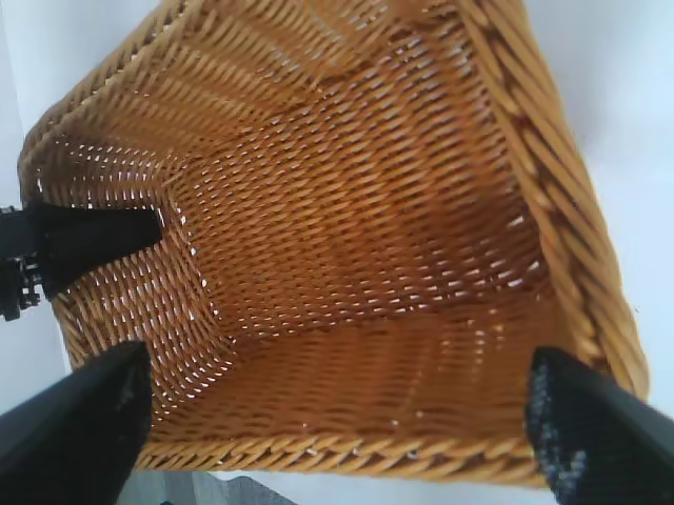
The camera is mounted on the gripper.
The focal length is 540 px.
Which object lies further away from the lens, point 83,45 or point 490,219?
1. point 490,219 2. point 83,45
2.
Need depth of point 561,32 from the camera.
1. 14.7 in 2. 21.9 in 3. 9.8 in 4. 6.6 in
3.
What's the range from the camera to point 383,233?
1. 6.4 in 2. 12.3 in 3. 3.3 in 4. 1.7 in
2.
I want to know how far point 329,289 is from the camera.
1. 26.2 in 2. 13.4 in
2.
